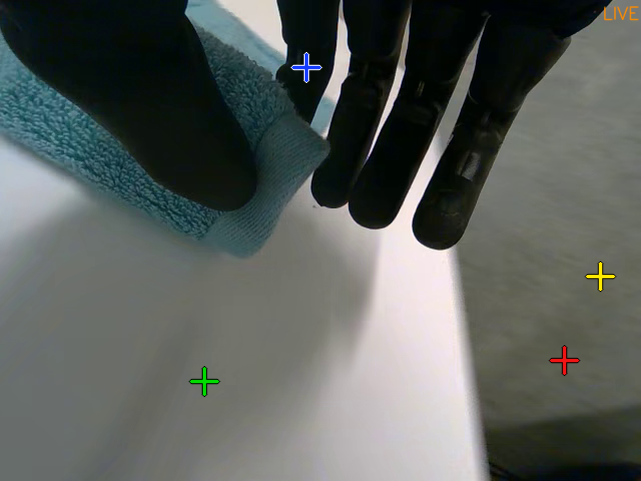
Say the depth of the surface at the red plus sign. The surface at the red plus sign lies at roughly 87.2 cm from the camera.
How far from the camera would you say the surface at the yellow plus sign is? The scene depth at the surface at the yellow plus sign is 73.1 cm.
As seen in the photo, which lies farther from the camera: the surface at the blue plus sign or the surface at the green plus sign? Comparing the surface at the blue plus sign with the surface at the green plus sign, the object at greater depth is the surface at the blue plus sign.
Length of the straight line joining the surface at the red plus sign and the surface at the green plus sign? From the surface at the red plus sign to the surface at the green plus sign it is 97.8 cm.
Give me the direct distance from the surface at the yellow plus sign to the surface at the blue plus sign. The vector from the surface at the yellow plus sign to the surface at the blue plus sign has a length of 79.8 cm.
